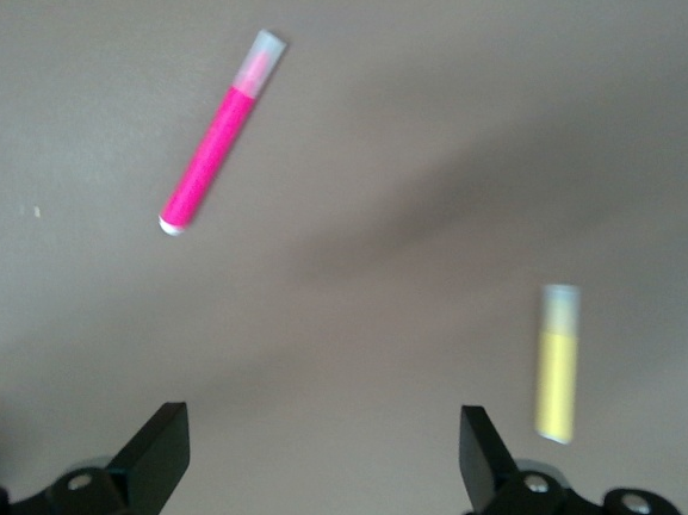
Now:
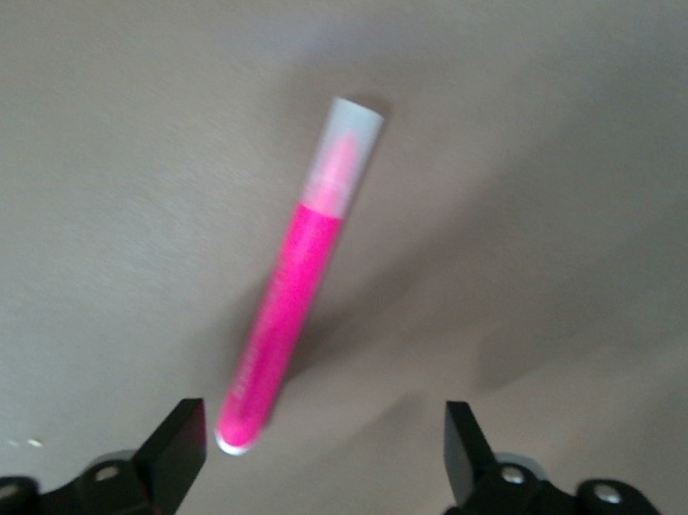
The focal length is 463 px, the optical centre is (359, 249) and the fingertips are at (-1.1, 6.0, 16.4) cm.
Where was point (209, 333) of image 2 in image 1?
[165, 156]
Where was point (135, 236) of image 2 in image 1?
[127, 86]
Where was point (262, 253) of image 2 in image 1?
[205, 111]
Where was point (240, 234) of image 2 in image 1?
[193, 98]
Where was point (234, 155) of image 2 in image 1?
[196, 50]
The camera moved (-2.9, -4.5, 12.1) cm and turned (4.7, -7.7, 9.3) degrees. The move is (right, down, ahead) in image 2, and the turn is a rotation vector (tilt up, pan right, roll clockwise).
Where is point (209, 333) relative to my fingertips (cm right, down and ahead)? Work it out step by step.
Match in image 1: (165, 156)
Lens distortion: small
With the camera's turn undone = (165, 156) rotated by (-4.7, 7.7, -9.3) degrees = (227, 224)
Disparity in y = 224 − 333 = -109 px
Pixels from centre = 224 − 249 = -25 px
Depth = (focal length × move down − pixels from centre × move ahead) / disparity = (463 × (-4.5) − (-25) × 12.1) / (-109) = (-2083.5 − (-302.5)) / (-109) = -1781 / (-109) = 16.3 cm
Right of the camera = (x − centre x) × depth / focal length = (209 − 359) × 16.3 / 463 = -5.3 cm
Down from the camera = (y − centre y) × depth / focal length = (333 − 249) × 16.3 / 463 = 3.0 cm
From the fingertips = (right, down, depth) − fingertips = (-5.3, 3.0, 16.3) − (-1.1, 6.0, 16.4) = (-4.2, -3.0, -0.1) cm
Would closing now pinch that exact spot? no
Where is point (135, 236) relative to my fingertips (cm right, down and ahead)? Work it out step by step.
Match in image 1: (127, 86)
Lens distortion: small
With the camera's turn undone = (127, 86) rotated by (-4.7, 7.7, -9.3) degrees = (186, 167)
Disparity in y = 167 − 236 = -69 px
Pixels from centre = 167 − 249 = -82 px
Depth = (focal length × move down − pixels from centre × move ahead) / disparity = (463 × (-4.5) − (-82) × 12.1) / (-69) = (-2083.5 − (-992.2)) / (-69) = -1091.3 / (-69) = 15.8 cm
Right of the camera = (x − centre x) × depth / focal length = (135 − 359) × 15.8 / 463 = -7.6 cm
Down from the camera = (y − centre y) × depth / focal length = (236 − 249) × 15.8 / 463 = -0.4 cm
From the fingertips = (right, down, depth) − fingertips = (-7.6, -0.4, 15.8) − (-1.1, 6.0, 16.4) = (-6.5, -6.4, -0.6) cm
Would closing now pinch that exact spot? no
